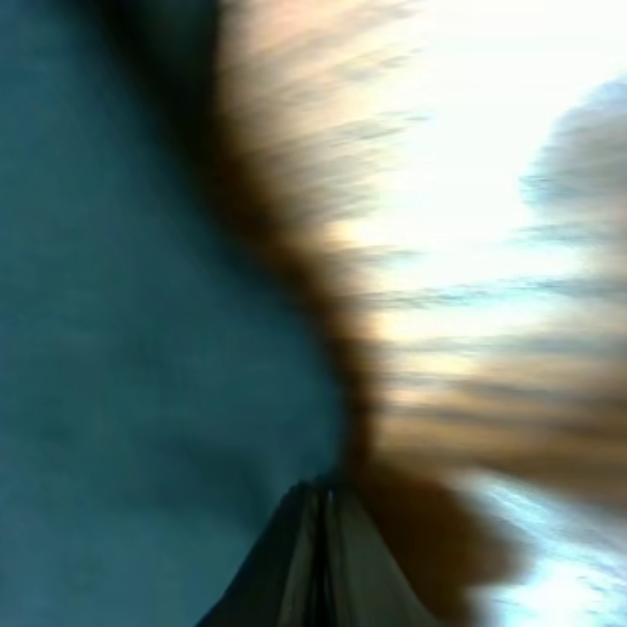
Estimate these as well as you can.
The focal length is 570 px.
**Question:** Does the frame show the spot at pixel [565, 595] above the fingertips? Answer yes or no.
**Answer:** no

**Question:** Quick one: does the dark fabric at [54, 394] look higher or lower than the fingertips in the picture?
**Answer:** higher

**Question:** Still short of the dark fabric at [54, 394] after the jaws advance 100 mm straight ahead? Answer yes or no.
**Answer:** no

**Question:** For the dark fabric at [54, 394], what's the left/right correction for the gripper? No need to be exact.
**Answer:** 6 cm to the left

